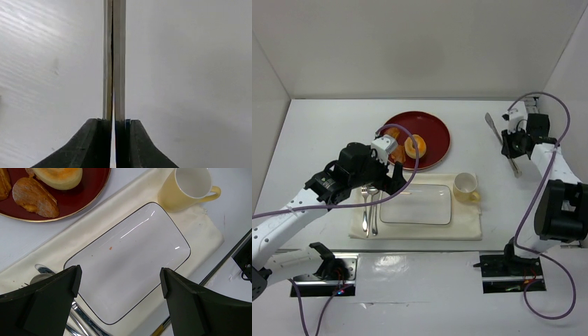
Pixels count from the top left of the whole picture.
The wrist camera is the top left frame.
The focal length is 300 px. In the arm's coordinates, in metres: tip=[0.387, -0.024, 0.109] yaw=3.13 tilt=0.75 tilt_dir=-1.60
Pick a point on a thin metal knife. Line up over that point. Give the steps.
Thin metal knife: pixel (114, 0)
Spot straight below the gripper: (117, 97)
Gap right in the image: about -0.003 m
Gap up in the image: about 0.079 m
Image right, in the arm's axes = (cos(yaw), sin(yaw)) = (cos(3.13), sin(3.13)) = (-1.000, 0.012)
Image up, in the arm's axes = (-sin(yaw), cos(yaw)) = (-0.012, -1.000)
Move = gap right * image right + gap up * image up = -0.003 * (-1.000, 0.012) + 0.079 * (-0.012, -1.000) = (0.002, -0.079) m
New position = tip + move = (0.387, -0.024) + (0.002, -0.079) = (0.389, -0.103) m
Distance to move = sqrt(0.002^2 + (-0.079)^2) = 0.079 m
Lined up to begin with (within 0.02 m)? 0.079 >= 0.02, so no
